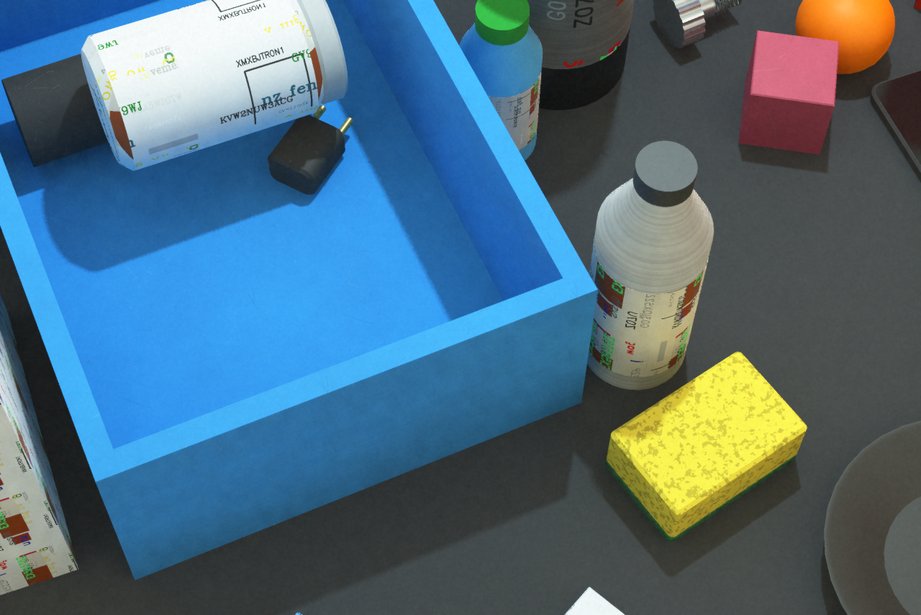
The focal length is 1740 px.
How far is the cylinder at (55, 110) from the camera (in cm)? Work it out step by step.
Real size ~ 5.3 cm
Edges: (41, 67), (70, 155)
Size in the image = sqrt((70 - 41)**2 + (155 - 67)**2) = 93 px
Distance from the camera = focal length * real size / size in the image = 1740 * 5.3 / 93 = 99.2 cm
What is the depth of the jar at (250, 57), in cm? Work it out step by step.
Real size ~ 14.0 cm
Edges: (96, 108), (337, 30)
Size in the image = sqrt((337 - 96)**2 + (108 - 30)**2) = 253 px
Distance from the camera = focal length * real size / size in the image = 1740 * 14.0 / 253 = 96.3 cm
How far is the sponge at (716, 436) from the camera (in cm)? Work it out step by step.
Real size ~ 9.6 cm
Edges: (629, 496), (778, 395)
Size in the image = sqrt((778 - 629)**2 + (496 - 395)**2) = 180 px
Distance from the camera = focal length * real size / size in the image = 1740 * 9.6 / 180 = 92.8 cm
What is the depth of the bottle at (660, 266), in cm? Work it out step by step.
Real size ~ 5.8 cm
Edges: (591, 257), (704, 273)
Size in the image = sqrt((704 - 591)**2 + (273 - 257)**2) = 114 px
Distance from the camera = focal length * real size / size in the image = 1740 * 5.8 / 114 = 88.5 cm
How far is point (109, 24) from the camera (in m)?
1.101
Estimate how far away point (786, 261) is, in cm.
101.7
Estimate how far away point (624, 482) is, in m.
0.934
